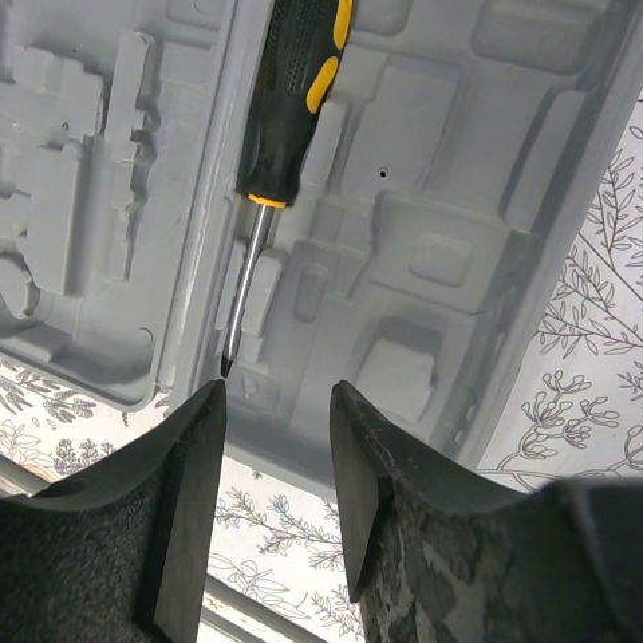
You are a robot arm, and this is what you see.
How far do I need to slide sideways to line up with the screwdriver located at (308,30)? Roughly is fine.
10 mm to the right
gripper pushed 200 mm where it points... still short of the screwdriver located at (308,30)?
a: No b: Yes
a
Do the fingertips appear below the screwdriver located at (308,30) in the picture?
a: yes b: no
a
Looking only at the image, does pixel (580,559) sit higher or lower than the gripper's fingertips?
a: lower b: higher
a
